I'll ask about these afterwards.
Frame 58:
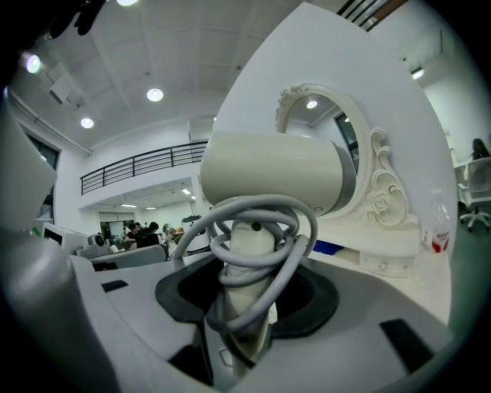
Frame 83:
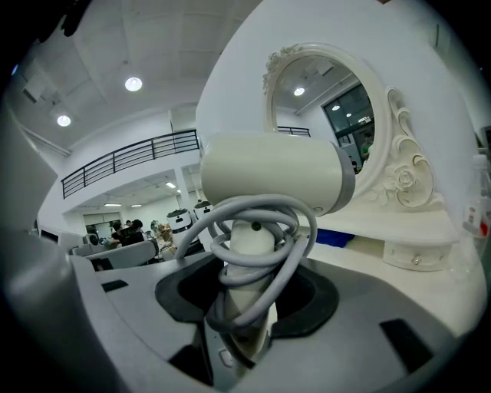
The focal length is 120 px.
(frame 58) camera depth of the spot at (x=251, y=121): 101.6 centimeters
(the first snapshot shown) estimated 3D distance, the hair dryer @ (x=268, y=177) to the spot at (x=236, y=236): 4.7 centimeters
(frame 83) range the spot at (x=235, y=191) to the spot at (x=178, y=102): 527.1 centimeters
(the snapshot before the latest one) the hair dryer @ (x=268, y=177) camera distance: 8.0 centimeters
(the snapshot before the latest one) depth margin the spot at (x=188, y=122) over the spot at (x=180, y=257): 377.7 centimeters
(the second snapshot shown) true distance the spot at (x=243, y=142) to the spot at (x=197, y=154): 396.3 centimeters
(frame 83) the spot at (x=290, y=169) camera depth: 7.8 centimeters
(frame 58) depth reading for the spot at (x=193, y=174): 366.8 centimeters
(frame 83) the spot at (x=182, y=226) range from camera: 245.8 centimeters
